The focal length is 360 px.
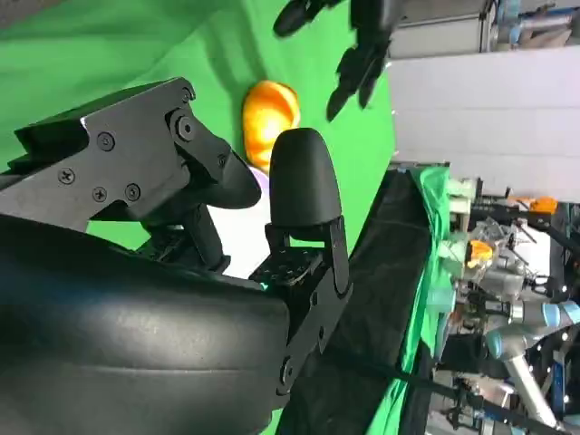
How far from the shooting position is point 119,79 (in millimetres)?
278

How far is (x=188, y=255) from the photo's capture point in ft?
0.421

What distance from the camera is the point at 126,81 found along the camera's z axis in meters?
0.282

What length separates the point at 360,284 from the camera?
3.451 feet

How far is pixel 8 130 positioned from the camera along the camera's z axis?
221 mm

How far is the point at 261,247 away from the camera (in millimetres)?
479
